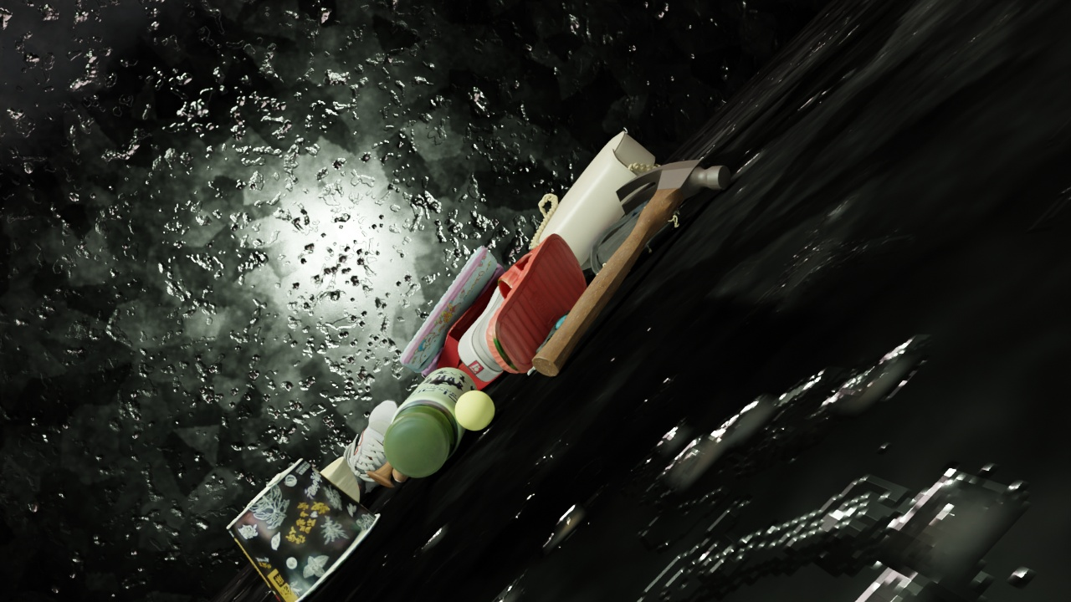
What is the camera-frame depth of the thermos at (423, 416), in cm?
85.6
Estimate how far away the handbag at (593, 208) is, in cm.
113.8
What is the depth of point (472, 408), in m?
0.76
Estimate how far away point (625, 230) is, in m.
0.87
